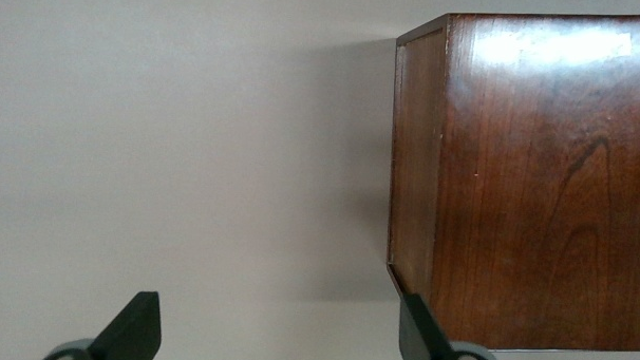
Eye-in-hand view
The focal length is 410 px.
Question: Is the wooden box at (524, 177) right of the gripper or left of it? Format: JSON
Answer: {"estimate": "right"}

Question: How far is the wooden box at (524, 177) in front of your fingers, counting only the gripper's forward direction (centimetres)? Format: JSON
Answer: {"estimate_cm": 23.8}

